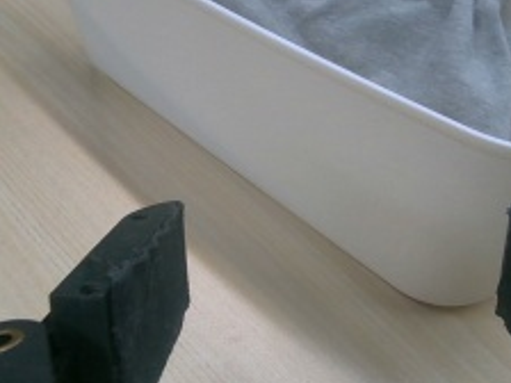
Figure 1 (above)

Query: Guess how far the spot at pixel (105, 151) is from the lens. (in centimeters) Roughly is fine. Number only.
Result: 25
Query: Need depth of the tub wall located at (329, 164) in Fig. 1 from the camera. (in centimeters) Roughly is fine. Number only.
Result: 17
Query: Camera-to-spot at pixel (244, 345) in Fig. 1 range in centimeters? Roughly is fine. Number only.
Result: 18
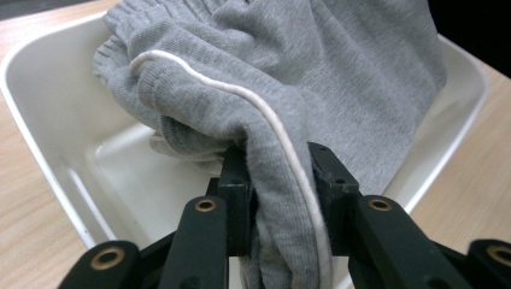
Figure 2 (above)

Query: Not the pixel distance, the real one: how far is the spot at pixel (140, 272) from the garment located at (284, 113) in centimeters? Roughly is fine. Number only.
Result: 6
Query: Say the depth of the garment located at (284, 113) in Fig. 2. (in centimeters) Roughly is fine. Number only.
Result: 8
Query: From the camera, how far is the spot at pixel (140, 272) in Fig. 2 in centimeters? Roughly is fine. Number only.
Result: 6
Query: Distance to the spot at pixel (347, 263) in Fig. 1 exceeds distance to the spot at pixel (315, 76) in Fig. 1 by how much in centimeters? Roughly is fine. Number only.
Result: 6
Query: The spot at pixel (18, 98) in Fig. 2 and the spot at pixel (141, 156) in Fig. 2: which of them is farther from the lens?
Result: spot at pixel (141, 156) in Fig. 2
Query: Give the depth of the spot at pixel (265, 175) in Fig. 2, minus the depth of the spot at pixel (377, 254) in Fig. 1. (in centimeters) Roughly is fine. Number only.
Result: -11
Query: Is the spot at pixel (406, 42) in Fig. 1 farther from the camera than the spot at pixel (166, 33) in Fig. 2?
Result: Yep.
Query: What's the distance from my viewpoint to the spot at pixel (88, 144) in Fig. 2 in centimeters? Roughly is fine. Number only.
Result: 21
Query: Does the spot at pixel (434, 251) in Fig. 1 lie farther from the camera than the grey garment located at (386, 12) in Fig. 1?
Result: Nope.
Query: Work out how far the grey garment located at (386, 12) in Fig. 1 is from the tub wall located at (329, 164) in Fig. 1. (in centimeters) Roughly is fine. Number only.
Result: 12
